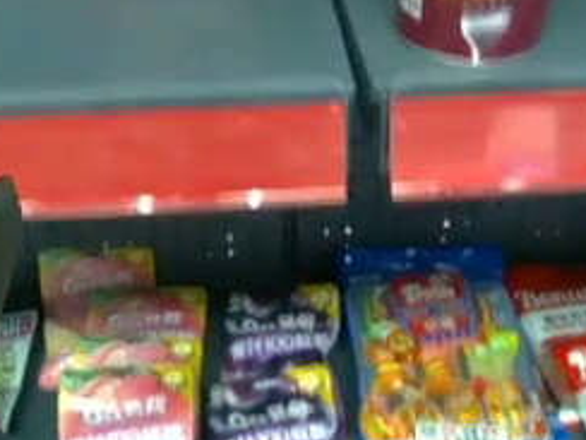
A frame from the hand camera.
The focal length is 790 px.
> How far apart are the spot at (479, 138) and the spot at (44, 169) in real space, point to point in centimeters?
17.2cm
> How far off is the spot at (217, 30) from whoever took this picture in centimeters?
35.2cm
> How far is the spot at (181, 20) from where the picture was taken in centimeters?
35.9cm
> What's the camera depth reading for the spot at (479, 138) in centimeters?
32.2cm
> Say which is nearer to the lens: the spot at (572, 87) or the spot at (291, 299).
The spot at (572, 87)
> Distance of the spot at (181, 20) relative to the spot at (217, 30) in centimeters?
1.9cm
> Compute the depth of the spot at (44, 169) in camera coordinates. [centimeters]
30.8cm
> How far does the spot at (572, 87) sit from the spot at (579, 114) in centimeters?
1.1cm
